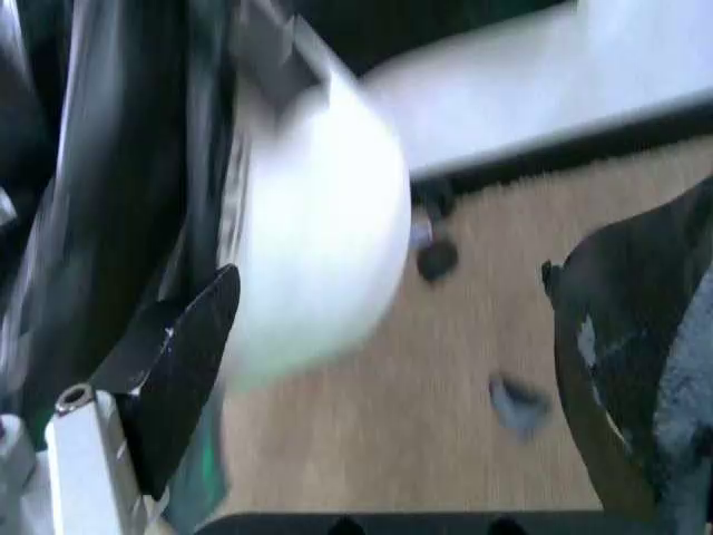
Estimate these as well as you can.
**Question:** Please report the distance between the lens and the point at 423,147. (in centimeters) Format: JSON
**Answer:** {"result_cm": 56.0}

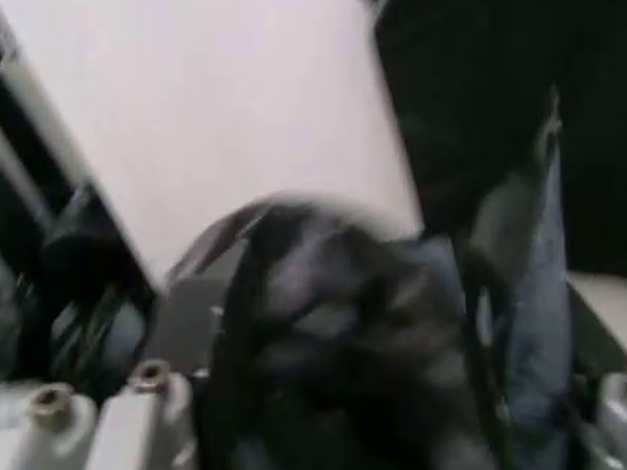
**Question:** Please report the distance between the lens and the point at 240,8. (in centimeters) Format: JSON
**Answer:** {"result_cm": 53.1}

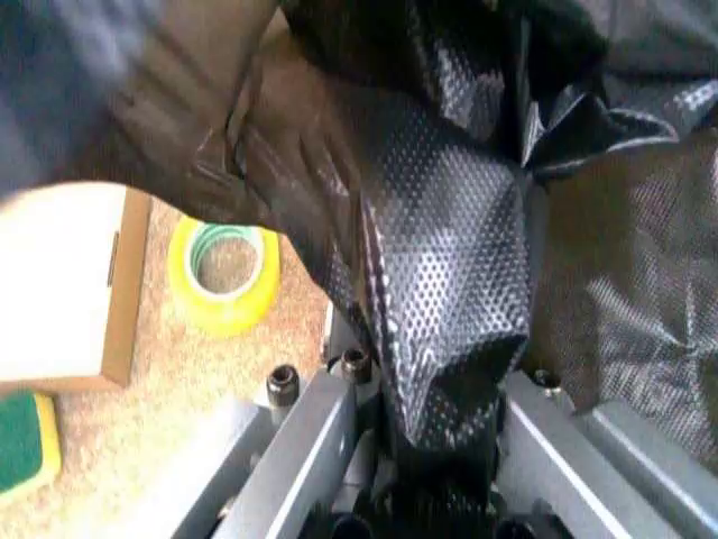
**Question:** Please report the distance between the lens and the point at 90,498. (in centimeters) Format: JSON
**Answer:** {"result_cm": 35.1}

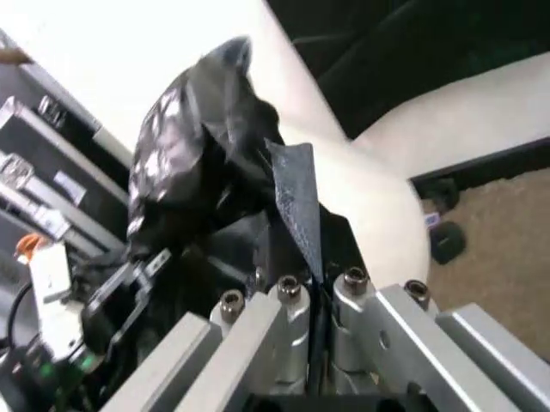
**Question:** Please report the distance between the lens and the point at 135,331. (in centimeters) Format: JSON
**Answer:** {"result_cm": 28.4}

